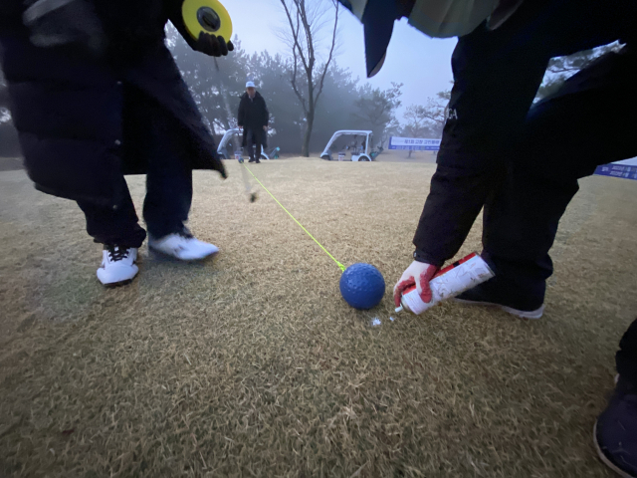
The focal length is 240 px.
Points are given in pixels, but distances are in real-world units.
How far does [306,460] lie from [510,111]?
29.8 inches

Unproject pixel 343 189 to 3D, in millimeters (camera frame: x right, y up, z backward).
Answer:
(257, 499, -2428)

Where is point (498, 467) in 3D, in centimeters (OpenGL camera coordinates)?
(30, -38, -40)

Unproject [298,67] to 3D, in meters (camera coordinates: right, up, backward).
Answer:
(-0.57, 4.82, -6.73)

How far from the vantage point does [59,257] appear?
100cm

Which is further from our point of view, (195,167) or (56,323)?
(195,167)

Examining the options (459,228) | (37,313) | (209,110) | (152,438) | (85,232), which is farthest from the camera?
(209,110)

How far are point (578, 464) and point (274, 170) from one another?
3649 millimetres

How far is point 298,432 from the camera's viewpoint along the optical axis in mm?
437

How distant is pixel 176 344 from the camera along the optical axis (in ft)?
1.99

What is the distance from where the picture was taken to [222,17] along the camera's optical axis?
0.84 metres

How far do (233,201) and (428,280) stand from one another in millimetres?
1652

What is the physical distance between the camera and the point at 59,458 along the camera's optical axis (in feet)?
1.28

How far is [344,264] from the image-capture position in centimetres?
100

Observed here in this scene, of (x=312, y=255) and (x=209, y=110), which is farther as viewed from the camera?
(x=209, y=110)

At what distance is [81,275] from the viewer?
88 cm

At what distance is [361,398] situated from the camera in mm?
495

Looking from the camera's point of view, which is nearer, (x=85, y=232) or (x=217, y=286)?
(x=217, y=286)

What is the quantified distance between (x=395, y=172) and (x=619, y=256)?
3.18m

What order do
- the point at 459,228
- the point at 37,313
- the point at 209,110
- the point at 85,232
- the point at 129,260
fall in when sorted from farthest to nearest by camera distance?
the point at 209,110
the point at 85,232
the point at 129,260
the point at 37,313
the point at 459,228

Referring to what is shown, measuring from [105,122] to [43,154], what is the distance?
17 centimetres

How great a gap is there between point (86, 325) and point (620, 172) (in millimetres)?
8740

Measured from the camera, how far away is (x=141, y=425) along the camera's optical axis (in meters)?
0.44
